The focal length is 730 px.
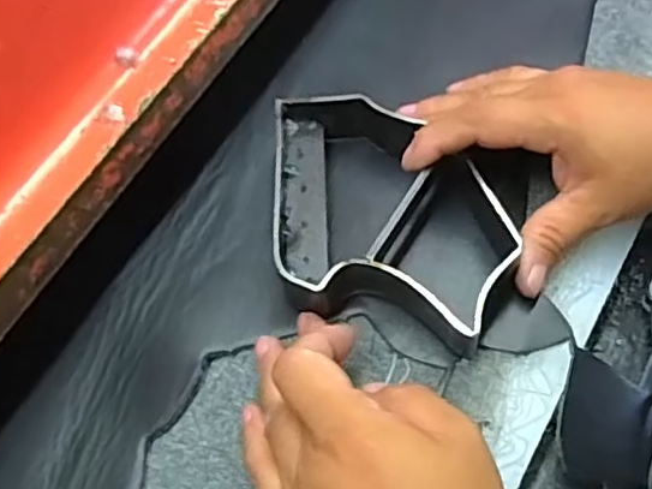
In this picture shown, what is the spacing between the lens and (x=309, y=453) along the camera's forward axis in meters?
0.267

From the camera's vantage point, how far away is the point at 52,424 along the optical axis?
33.9 centimetres

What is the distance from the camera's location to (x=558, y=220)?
1.104 ft

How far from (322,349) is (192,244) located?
0.115 m

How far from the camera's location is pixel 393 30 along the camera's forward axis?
44.8 centimetres

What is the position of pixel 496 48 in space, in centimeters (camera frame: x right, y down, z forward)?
(10.5, -11.5, 43.9)

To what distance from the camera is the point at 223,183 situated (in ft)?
1.306

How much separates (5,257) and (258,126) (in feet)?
0.517

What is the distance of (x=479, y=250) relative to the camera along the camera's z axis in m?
0.362

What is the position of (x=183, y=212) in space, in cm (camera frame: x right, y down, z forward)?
(-6.9, -1.4, 39.2)

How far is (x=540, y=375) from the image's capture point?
1.067ft

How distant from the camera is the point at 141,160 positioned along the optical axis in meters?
0.350

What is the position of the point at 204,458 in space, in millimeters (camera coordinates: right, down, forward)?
(-52, 96, 328)

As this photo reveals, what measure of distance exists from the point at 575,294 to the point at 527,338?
34 millimetres

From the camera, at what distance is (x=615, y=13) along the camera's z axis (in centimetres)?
43.2
